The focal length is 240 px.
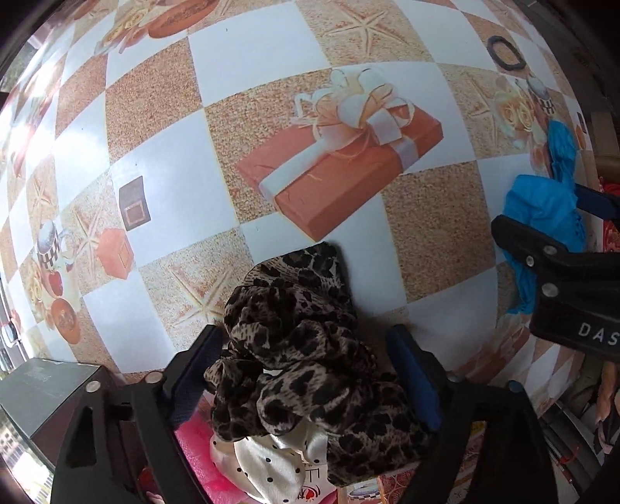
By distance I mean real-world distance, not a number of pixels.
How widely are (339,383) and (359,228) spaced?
0.219ft

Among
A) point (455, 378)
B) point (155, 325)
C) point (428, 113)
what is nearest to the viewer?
point (455, 378)

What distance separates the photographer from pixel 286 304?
0.299 feet

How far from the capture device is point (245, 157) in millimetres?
97

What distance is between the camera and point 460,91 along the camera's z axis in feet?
0.285

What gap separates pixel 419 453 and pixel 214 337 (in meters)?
0.100

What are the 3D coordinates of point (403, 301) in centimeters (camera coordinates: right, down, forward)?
(5.1, 1.9, 11.3)

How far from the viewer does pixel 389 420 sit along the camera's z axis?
0.218 ft

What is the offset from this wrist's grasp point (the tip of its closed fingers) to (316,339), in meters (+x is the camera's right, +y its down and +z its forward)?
(0.004, -0.010, -0.053)

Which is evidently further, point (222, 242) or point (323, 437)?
point (222, 242)

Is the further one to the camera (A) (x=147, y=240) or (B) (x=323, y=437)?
(A) (x=147, y=240)

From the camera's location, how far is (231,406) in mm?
73

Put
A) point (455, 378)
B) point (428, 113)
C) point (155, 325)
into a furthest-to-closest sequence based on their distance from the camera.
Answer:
point (155, 325) → point (428, 113) → point (455, 378)

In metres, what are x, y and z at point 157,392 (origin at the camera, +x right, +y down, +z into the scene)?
(-0.050, 0.043, 0.061)

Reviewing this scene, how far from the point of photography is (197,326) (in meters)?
0.115

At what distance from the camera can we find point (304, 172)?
99mm

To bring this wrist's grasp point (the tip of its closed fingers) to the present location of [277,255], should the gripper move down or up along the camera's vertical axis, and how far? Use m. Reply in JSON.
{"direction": "up", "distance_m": 0.039}

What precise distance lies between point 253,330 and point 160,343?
0.277ft

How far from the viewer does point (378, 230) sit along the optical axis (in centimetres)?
10.5

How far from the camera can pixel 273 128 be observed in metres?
0.094

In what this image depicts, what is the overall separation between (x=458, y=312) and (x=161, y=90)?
0.209 metres

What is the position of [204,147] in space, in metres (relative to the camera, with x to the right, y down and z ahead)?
(-0.046, -0.054, 0.095)

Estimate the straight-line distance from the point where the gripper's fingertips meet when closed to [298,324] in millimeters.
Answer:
50

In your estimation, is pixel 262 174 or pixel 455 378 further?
pixel 262 174

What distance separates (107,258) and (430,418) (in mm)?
173

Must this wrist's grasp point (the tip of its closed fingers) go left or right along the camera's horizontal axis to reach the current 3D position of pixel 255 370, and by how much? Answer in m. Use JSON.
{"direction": "left", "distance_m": 0.018}

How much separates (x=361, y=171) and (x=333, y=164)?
0.013m
